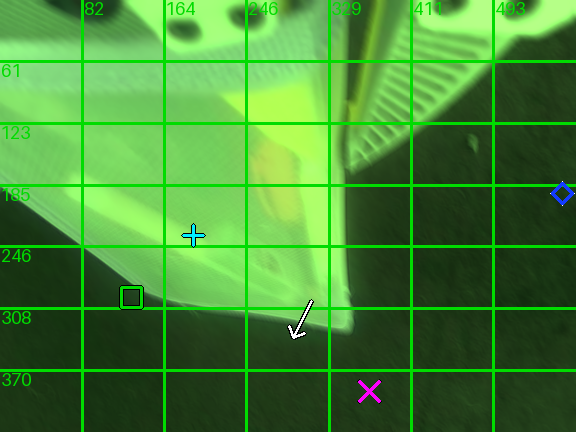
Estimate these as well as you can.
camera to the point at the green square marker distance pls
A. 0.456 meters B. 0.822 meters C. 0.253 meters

C

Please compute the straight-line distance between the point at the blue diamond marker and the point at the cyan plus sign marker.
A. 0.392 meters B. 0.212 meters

B

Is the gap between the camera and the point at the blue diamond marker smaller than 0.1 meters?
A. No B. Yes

A

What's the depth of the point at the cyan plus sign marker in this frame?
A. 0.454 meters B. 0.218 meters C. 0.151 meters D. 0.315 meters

B

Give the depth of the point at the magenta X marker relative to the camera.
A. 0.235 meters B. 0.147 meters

A

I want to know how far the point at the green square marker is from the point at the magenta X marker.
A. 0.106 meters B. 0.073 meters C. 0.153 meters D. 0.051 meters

C

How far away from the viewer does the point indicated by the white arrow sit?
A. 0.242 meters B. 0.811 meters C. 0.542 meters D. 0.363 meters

A

